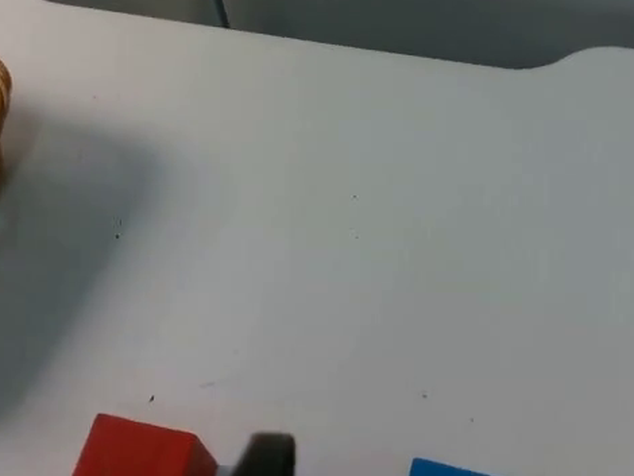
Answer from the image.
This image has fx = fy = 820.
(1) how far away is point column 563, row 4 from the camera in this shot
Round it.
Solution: Looks like 0.55 m.
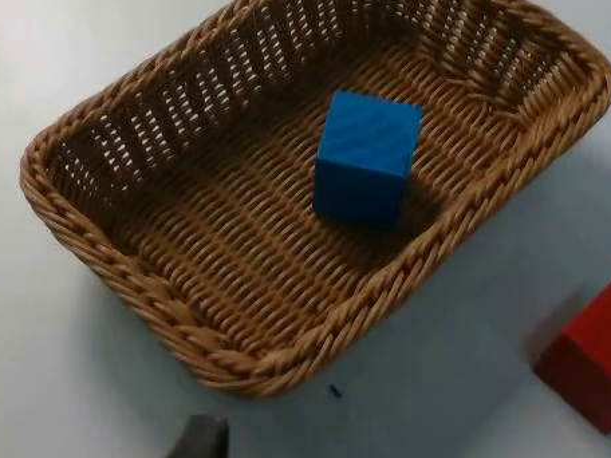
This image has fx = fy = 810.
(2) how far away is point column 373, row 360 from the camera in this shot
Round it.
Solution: Looks like 0.44 m.
